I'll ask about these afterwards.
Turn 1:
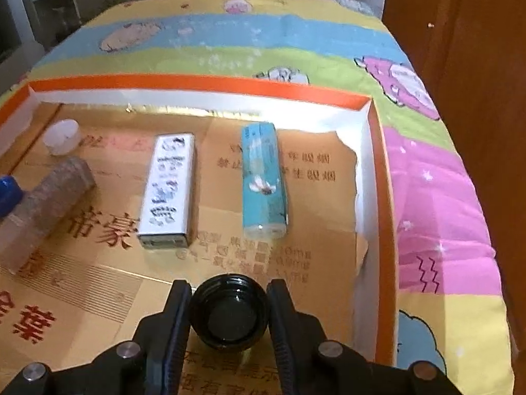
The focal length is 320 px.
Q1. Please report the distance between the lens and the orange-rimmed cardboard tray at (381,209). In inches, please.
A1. 5.7

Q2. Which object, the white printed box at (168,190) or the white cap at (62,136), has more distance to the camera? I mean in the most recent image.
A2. white cap

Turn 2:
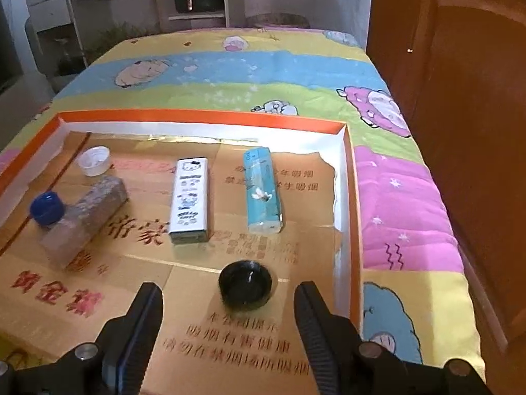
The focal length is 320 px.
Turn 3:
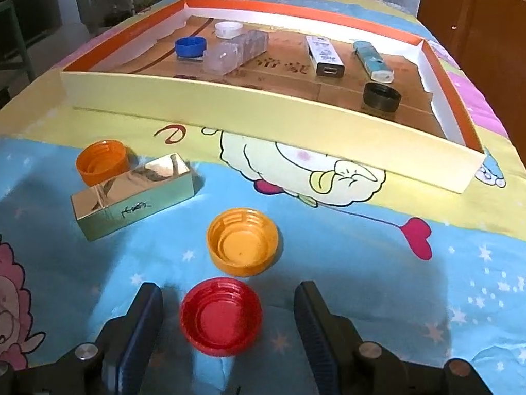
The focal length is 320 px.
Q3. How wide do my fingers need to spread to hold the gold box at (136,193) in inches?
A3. 1.0

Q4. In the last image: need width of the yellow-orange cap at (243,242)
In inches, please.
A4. 1.2

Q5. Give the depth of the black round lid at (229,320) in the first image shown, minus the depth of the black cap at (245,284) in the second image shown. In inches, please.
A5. -2.5

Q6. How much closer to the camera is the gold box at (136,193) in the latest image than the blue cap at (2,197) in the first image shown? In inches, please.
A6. 1.2

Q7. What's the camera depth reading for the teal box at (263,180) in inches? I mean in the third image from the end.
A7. 6.7

